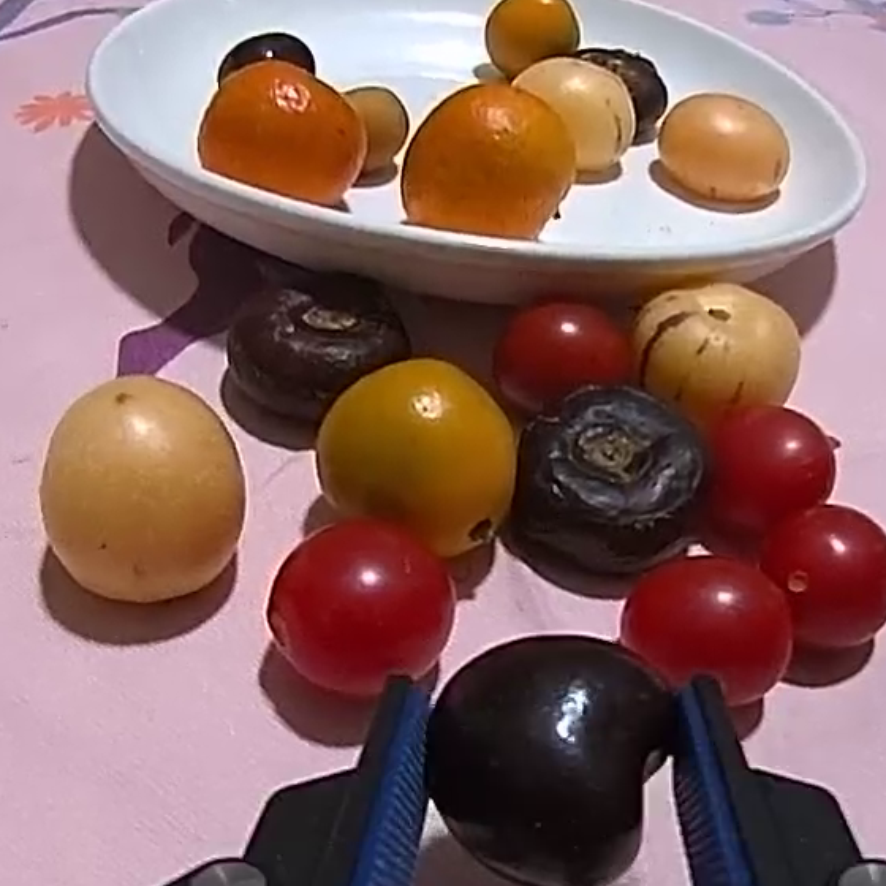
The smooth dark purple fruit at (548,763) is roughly 2.7 centimeters across.
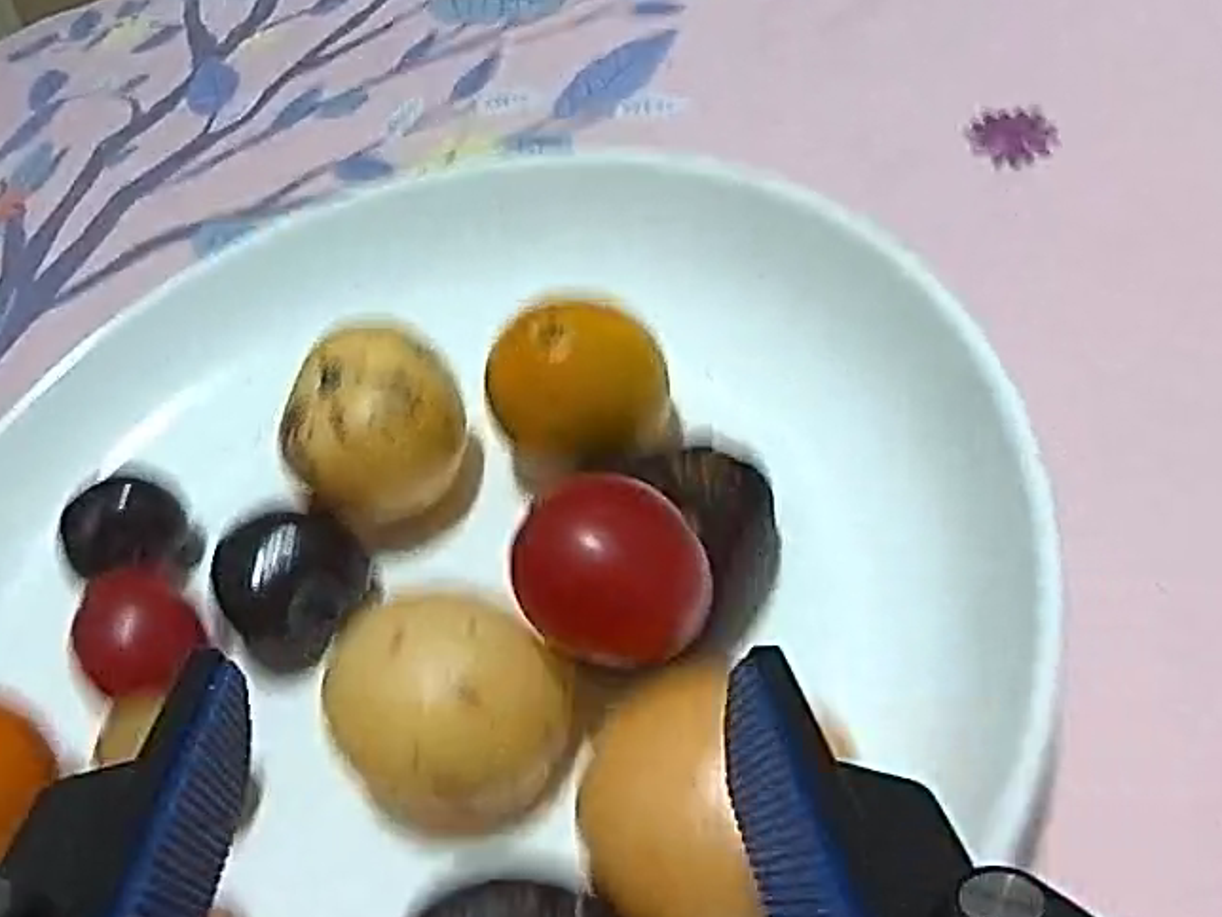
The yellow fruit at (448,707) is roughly 4.5 centimeters across.
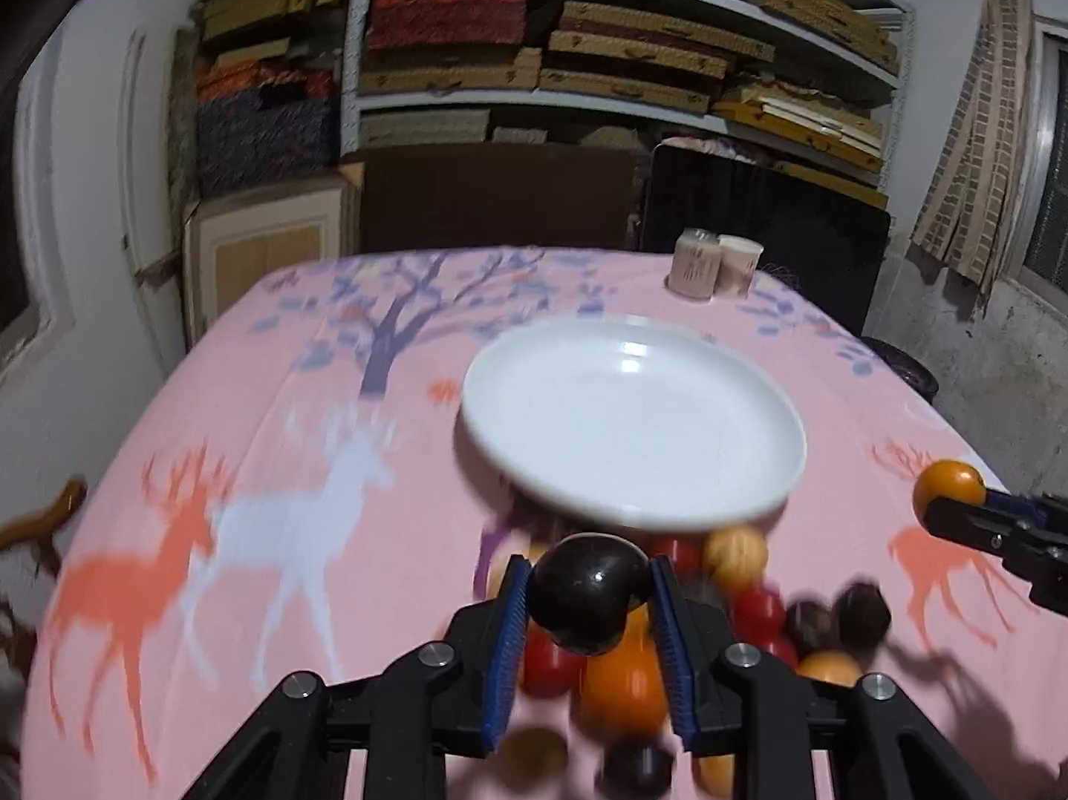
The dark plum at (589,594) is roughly 2.5 centimeters across.
